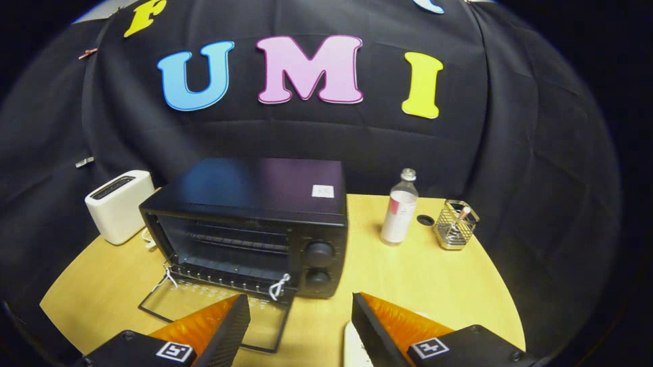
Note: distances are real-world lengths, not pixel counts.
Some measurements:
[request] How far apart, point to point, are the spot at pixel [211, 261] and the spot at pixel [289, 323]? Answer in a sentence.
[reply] A string stretched from the spot at pixel [211, 261] to the spot at pixel [289, 323] would measure 21.6 centimetres.
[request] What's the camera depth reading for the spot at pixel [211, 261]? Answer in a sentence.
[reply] In camera coordinates, the spot at pixel [211, 261] has a depth of 38.1 centimetres.
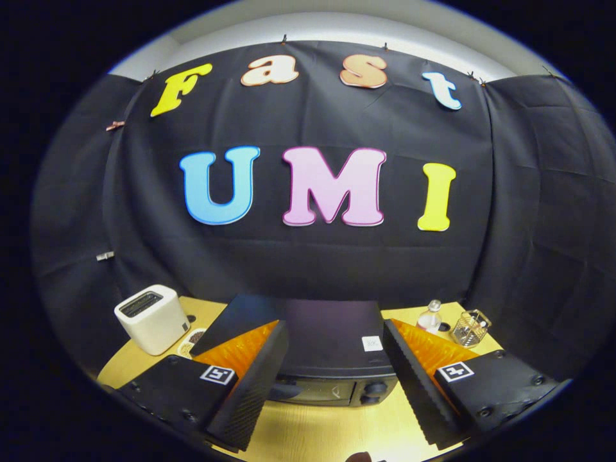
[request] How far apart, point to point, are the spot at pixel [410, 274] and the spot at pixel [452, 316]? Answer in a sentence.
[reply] A string stretched from the spot at pixel [410, 274] to the spot at pixel [452, 316] would measure 32.5 centimetres.
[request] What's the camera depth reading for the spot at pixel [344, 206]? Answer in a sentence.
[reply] In camera coordinates, the spot at pixel [344, 206] has a depth of 77.3 centimetres.
